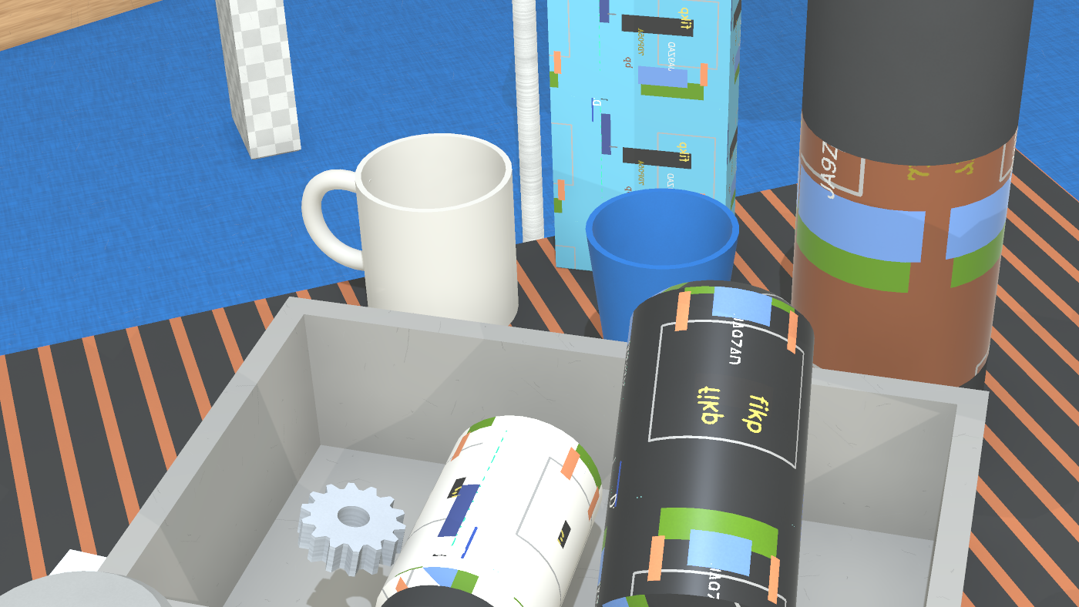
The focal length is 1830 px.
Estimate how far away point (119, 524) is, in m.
0.794
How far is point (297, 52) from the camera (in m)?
2.931
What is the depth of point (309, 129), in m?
2.716
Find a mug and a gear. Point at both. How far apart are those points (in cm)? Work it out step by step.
Mug: at (428, 243), depth ~ 85.9 cm
Gear: at (351, 529), depth ~ 68.3 cm
Gap across the image ~ 11.4 cm
Depth gap = 85.9 - 68.3 = 17.6 cm
Total distance = sqrt(gap across the image**2 + depth gap**2) = sqrt(11.4**2 + 17.6**2) = 21.0 cm
